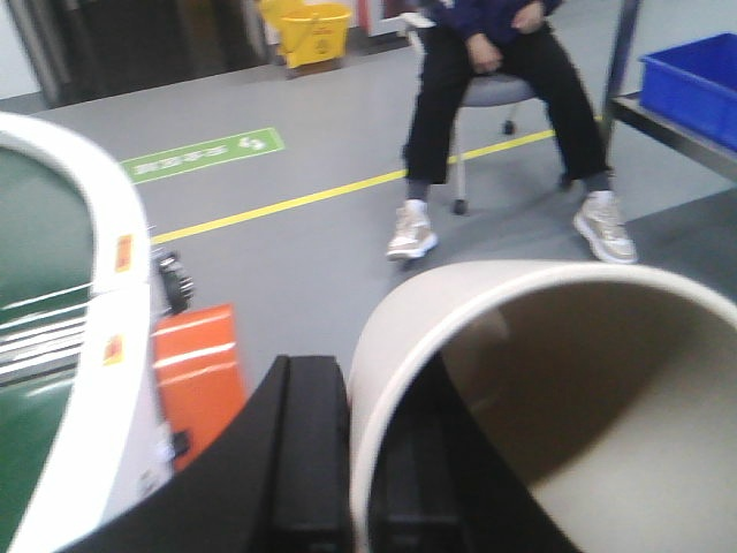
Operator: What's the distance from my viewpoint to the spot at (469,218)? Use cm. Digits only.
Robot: 211.2
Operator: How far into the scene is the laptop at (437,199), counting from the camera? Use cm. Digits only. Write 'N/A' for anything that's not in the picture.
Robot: N/A
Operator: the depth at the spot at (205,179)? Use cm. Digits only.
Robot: 255.4
